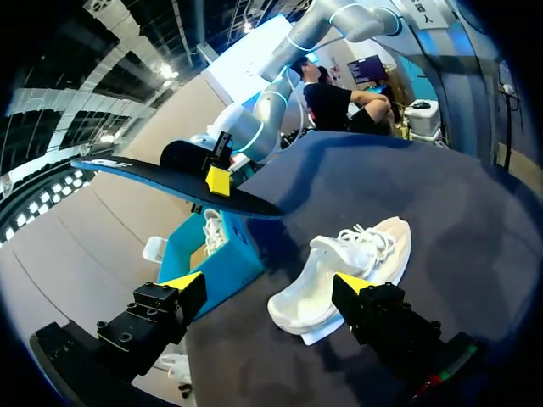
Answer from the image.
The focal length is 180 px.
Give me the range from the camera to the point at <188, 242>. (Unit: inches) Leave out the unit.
28.7

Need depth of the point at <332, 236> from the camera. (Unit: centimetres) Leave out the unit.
41.0

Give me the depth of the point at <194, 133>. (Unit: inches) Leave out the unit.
80.9

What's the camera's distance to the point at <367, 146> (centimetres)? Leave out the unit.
57.8

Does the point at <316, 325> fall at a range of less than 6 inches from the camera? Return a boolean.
false

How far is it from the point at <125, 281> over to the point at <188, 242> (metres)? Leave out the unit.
1.436

